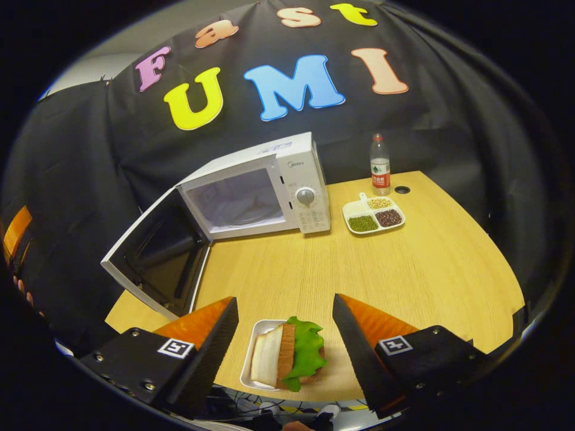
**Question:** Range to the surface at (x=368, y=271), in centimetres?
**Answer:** 34.2 centimetres

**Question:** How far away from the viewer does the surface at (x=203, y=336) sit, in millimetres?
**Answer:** 80 millimetres

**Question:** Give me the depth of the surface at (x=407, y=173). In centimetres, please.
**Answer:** 65.4 centimetres

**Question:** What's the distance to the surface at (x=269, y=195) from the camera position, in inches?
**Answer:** 21.1 inches

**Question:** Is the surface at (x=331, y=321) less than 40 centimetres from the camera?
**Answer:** Yes

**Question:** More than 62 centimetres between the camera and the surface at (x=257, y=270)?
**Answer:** No

